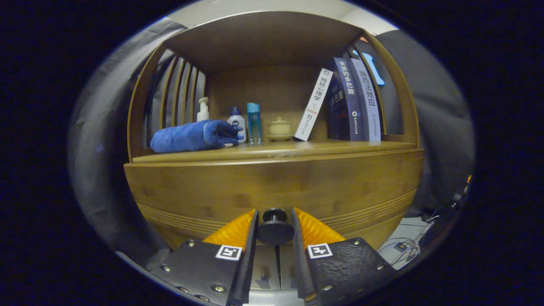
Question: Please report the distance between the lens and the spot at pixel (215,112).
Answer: 48.3 centimeters

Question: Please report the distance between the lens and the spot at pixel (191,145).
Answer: 21.6 centimeters

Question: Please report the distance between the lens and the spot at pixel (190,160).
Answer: 15.1 centimeters

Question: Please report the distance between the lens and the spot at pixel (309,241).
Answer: 7.9 centimeters

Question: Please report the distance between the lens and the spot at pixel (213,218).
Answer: 15.3 centimeters

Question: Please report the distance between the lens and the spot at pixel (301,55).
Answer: 36.9 centimeters

